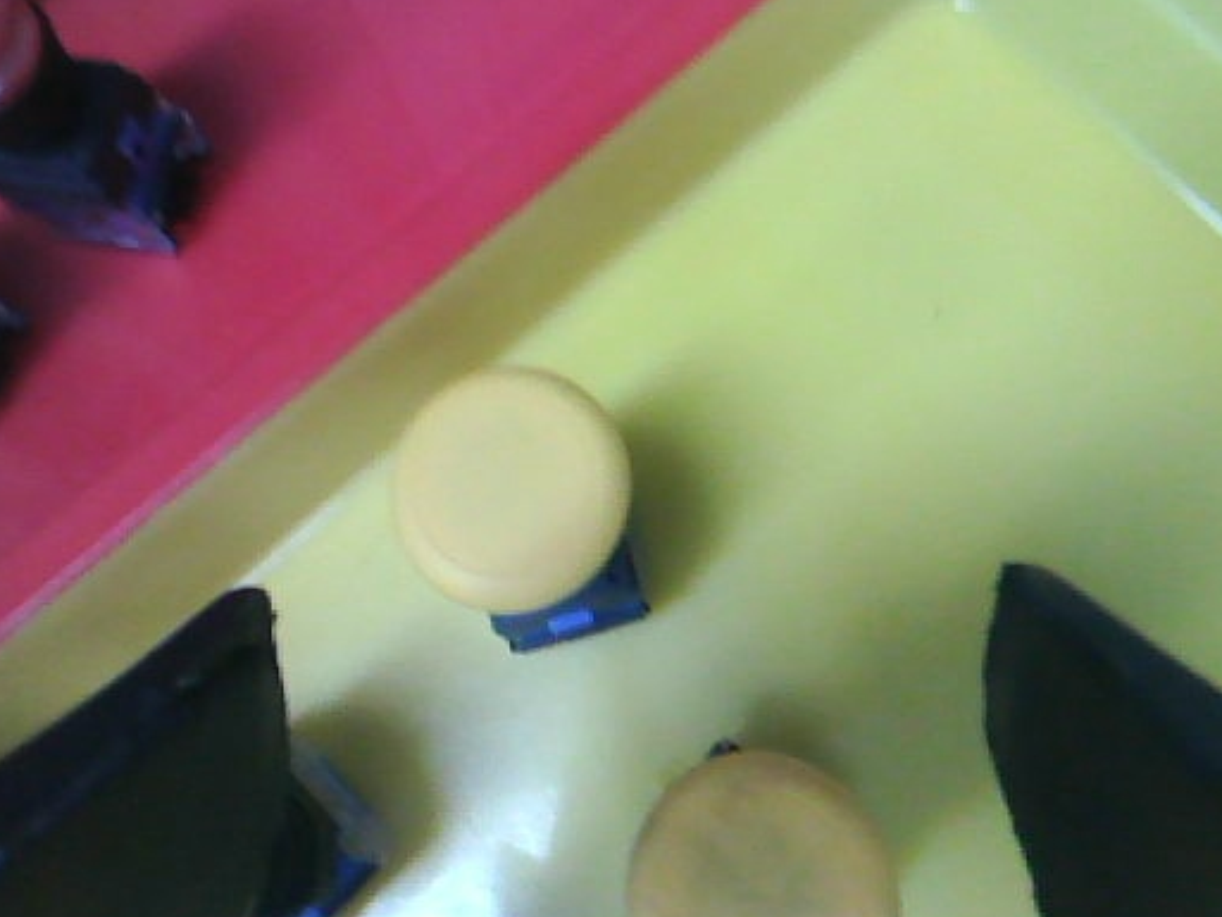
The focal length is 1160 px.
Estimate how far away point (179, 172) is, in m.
0.278
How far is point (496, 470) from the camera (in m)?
0.182
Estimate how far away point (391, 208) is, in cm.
28.3
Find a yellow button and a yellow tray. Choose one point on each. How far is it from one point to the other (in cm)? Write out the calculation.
Yellow button: pixel (508, 463), depth ~ 18.2 cm
Yellow tray: pixel (996, 260), depth ~ 26.1 cm
Offset in the image plane ~ 10.7 cm
Depth offset = 26.1 - 18.2 = 7.9 cm
Straight-line distance = sqrt(offset in the image plane**2 + depth offset**2) = sqrt(10.7**2 + 7.9**2) = 13.3 cm
